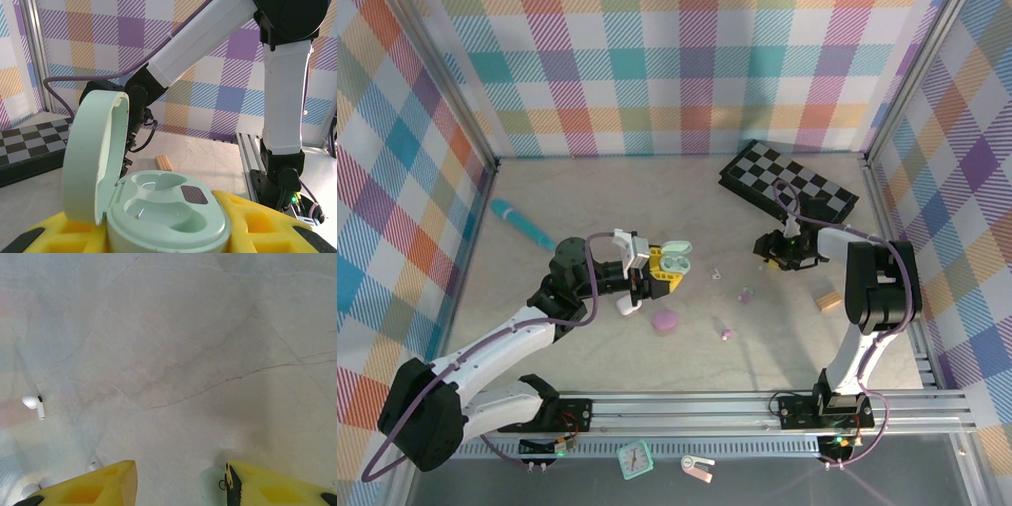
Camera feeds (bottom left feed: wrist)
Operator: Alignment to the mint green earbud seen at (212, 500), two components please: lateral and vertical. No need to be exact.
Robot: You'd go 15 mm to the right and 19 mm down.
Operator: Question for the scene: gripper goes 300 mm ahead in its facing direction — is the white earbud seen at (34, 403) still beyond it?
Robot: no
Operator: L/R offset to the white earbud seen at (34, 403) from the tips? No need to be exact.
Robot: Something like 157 mm to the left.
